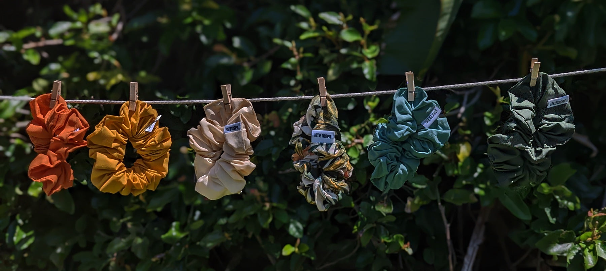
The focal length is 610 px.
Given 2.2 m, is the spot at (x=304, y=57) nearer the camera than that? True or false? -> true
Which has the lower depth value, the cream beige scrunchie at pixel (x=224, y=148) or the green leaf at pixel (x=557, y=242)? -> the cream beige scrunchie
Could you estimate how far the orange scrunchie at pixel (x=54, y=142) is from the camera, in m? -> about 0.710 m
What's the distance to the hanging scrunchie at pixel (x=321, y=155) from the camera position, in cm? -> about 70.7 cm
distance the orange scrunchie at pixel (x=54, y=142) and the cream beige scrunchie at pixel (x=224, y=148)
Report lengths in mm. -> about 197 mm
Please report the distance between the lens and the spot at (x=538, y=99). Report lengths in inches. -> about 27.6 in
